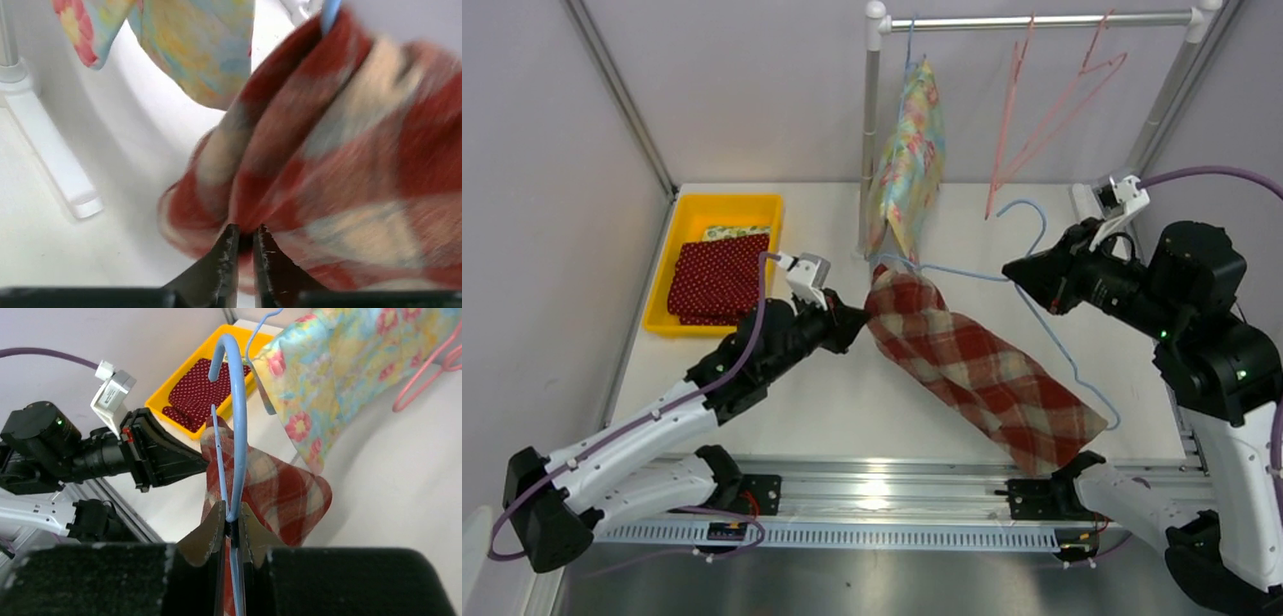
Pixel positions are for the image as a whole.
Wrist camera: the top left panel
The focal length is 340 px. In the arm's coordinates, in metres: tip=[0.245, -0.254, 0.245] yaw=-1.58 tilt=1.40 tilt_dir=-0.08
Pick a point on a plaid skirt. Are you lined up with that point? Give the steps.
Plaid skirt: pixel (383, 156)
Going straight down, the gripper lands at: (243, 228)
Gap right in the picture ≈ 0.044 m
Gap up in the picture ≈ 0.020 m
Picture right, in the arm's axes = (cos(yaw), sin(yaw)) = (cos(-1.58), sin(-1.58)) = (-0.009, -1.000)
Picture up, in the arm's axes = (-sin(yaw), cos(yaw)) = (1.000, -0.009)
Move = gap right · picture right + gap up · picture up = 0.044 · (-0.009, -1.000) + 0.020 · (1.000, -0.009) = (0.020, -0.044) m
Goal = tip + move = (0.245, -0.254) + (0.020, -0.044) = (0.265, -0.298) m
Distance to move = √(0.020² + (-0.044)²) = 0.048 m
Lined up (within 0.02 m)? 0.048 ≥ 0.02, so no
